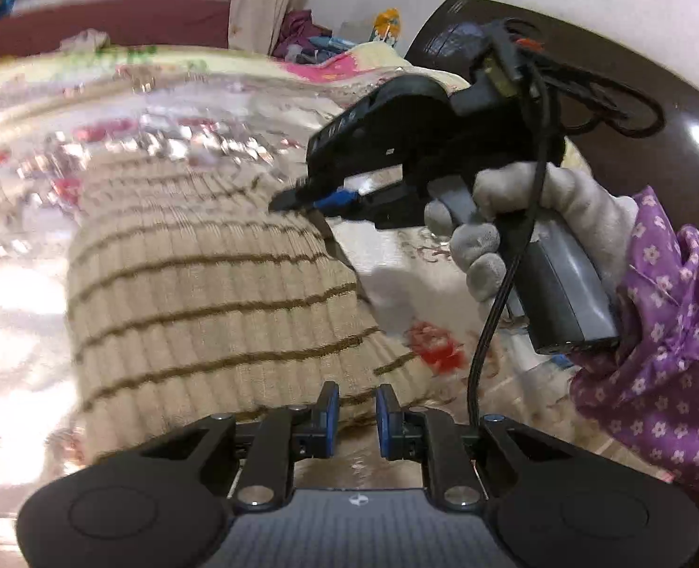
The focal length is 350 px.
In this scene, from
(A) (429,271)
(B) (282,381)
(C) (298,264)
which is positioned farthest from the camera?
(A) (429,271)

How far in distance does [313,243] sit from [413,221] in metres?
0.070

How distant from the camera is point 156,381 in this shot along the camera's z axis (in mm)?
145

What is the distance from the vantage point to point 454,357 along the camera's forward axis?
0.265 metres

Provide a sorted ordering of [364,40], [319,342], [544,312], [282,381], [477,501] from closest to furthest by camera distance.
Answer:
[477,501], [544,312], [282,381], [319,342], [364,40]

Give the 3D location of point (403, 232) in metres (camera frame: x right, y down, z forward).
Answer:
(0.058, -0.055, 0.375)

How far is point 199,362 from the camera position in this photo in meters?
0.159

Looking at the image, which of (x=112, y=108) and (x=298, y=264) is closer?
(x=298, y=264)

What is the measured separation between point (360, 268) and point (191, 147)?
27.0 centimetres

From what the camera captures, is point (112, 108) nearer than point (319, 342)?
No

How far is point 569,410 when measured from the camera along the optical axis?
0.249 m

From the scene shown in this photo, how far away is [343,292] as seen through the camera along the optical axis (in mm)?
225

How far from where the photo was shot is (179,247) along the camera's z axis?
0.616 feet

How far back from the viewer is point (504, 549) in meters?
0.040

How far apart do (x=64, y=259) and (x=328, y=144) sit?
0.218 metres

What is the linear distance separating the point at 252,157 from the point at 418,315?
0.926ft

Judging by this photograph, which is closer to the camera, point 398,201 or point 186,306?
point 186,306

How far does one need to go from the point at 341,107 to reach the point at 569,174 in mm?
691

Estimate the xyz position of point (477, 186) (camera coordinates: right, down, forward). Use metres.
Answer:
(0.060, -0.047, 0.155)

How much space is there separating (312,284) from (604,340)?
16.5 cm

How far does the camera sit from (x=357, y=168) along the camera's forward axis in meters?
0.191

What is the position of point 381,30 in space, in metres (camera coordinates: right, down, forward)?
(0.158, -1.374, 1.530)

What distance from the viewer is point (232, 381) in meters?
0.161
